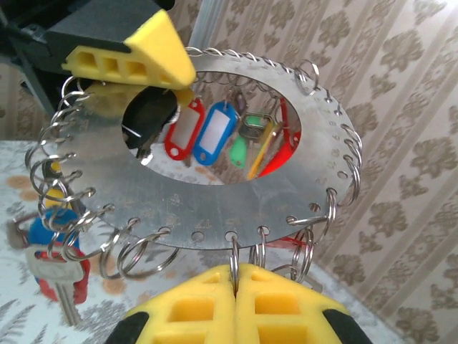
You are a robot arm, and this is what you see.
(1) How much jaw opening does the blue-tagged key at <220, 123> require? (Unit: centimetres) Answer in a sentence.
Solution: A grasp on the blue-tagged key at <220, 123> requires a jaw opening of about 1.6 cm.
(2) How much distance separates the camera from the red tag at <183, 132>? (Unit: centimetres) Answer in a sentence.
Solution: The distance between the lens and the red tag at <183, 132> is 16.6 cm.
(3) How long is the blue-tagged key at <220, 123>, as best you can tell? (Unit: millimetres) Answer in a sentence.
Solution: Measured along its longest side, the blue-tagged key at <220, 123> is about 39 mm.
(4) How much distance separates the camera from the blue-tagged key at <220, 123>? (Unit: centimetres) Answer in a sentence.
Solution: The z-distance from the camera to the blue-tagged key at <220, 123> is 16.5 cm.
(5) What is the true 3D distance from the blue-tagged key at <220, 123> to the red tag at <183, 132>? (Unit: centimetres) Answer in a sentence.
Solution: The straight-line distance between the blue-tagged key at <220, 123> and the red tag at <183, 132> is 2.2 cm.
